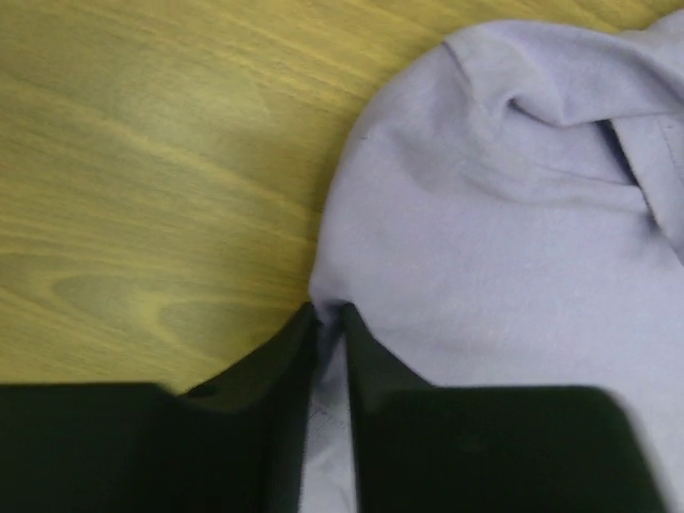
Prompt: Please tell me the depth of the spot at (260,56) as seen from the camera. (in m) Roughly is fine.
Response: About 0.13 m.

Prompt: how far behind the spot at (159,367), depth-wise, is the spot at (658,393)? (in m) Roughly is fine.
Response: About 0.03 m.

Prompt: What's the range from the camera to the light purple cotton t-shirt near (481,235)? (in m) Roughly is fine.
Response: About 0.15 m.

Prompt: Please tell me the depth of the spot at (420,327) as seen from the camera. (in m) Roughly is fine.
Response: About 0.16 m.

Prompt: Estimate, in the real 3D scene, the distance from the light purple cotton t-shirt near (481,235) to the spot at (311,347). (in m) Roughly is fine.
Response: About 0.07 m.

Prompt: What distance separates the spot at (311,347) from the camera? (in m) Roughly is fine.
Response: About 0.13 m.

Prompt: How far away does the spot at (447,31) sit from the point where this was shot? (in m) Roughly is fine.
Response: About 0.14 m.

